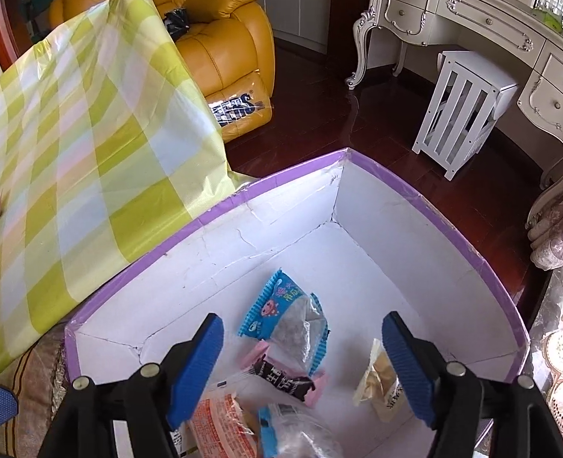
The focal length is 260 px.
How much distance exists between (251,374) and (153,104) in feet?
0.869

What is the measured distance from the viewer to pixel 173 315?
0.833ft

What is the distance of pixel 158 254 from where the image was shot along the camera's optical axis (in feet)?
0.604

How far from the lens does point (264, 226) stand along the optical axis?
0.247 metres

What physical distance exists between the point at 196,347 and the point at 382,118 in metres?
1.334

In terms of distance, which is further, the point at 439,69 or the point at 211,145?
the point at 439,69

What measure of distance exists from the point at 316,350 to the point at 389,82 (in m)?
1.680

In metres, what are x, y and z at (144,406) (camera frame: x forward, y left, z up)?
(0.053, 0.039, -0.047)

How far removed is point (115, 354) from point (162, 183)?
0.172 metres

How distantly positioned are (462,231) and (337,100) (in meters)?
0.892

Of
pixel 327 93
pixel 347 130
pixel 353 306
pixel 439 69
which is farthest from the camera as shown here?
pixel 327 93

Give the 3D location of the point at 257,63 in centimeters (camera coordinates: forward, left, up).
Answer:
(87.0, 10.4, 63.6)

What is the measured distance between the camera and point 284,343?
0.723 feet

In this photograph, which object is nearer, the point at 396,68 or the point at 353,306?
the point at 353,306

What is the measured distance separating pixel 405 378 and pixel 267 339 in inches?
6.70

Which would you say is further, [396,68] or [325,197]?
[396,68]

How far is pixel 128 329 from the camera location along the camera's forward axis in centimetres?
21.3

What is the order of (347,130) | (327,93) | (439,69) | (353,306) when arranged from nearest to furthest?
1. (353,306)
2. (439,69)
3. (347,130)
4. (327,93)

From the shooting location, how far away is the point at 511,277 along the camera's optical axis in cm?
70.1

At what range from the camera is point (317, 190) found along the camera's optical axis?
0.246m

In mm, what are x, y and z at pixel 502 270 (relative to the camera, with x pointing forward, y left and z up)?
(721, -824, -137)

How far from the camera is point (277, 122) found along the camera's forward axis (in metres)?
1.158

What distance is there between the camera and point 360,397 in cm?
20.1
